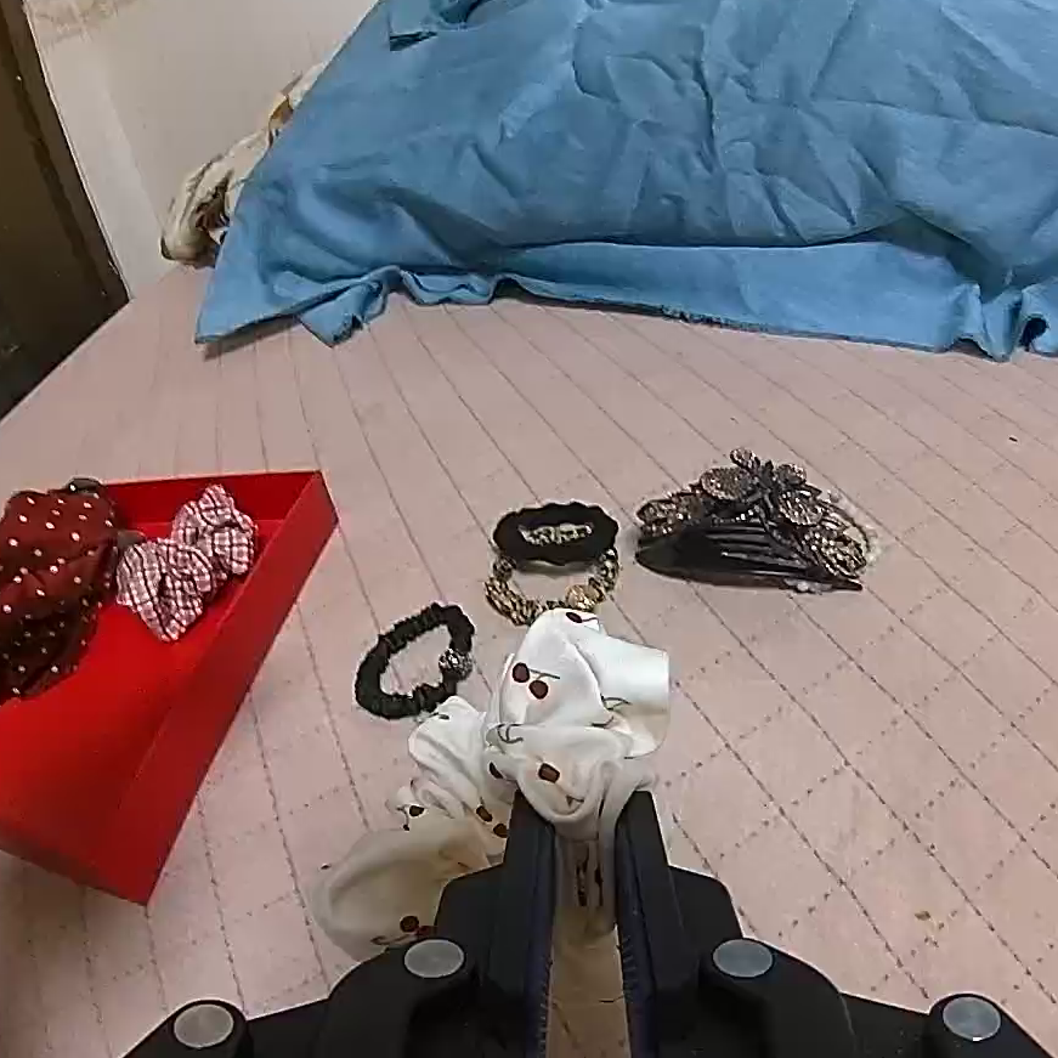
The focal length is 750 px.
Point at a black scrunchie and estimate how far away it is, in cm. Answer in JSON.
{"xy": [372, 697], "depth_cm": 30.5}
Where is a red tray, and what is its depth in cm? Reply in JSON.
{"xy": [81, 779], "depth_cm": 28.9}
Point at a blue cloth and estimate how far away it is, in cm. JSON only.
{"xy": [918, 111], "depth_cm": 38.7}
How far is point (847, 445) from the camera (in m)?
0.382
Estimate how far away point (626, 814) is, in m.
0.112
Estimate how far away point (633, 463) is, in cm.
39.5
